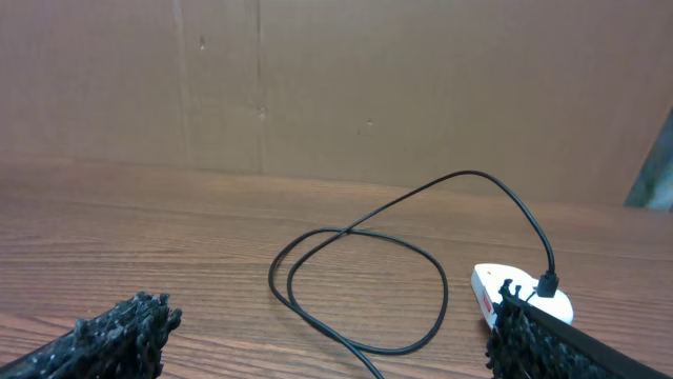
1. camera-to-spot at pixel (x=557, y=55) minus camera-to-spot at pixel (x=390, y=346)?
The spot at pixel (x=557, y=55) sits 21 centimetres further back.
